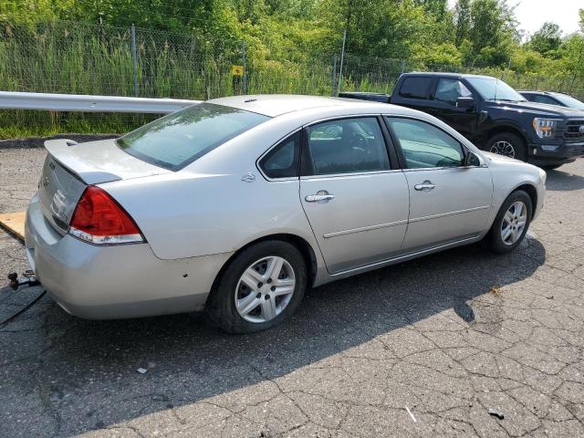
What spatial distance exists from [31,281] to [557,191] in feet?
27.1

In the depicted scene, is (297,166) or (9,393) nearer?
(9,393)

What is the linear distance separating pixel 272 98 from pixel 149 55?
301 inches

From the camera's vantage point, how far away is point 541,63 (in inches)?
1654

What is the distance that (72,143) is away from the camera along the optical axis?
3.61 meters

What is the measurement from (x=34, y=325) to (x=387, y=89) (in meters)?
15.7

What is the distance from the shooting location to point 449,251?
16.4ft

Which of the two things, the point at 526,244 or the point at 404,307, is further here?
the point at 526,244

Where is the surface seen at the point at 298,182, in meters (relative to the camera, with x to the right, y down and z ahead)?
(0.05, -0.25, 3.21)

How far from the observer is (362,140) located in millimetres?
3707

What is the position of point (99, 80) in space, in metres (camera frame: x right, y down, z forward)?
(-4.04, -2.89, 9.95)

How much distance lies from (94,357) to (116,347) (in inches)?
5.9

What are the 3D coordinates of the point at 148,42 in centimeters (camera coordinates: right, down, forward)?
(-318, -391, 1052)

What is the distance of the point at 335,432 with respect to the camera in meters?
2.42

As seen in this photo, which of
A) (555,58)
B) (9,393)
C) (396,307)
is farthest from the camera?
(555,58)

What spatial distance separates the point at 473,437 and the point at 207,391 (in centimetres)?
143

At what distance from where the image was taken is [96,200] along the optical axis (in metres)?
2.57

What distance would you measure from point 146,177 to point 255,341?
1269 mm

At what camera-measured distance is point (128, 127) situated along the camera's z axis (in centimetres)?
998

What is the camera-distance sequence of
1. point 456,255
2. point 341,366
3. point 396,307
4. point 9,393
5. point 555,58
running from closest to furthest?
1. point 9,393
2. point 341,366
3. point 396,307
4. point 456,255
5. point 555,58

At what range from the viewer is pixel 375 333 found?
3.36m

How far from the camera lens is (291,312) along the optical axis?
3.36 m

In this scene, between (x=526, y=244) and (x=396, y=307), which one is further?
(x=526, y=244)
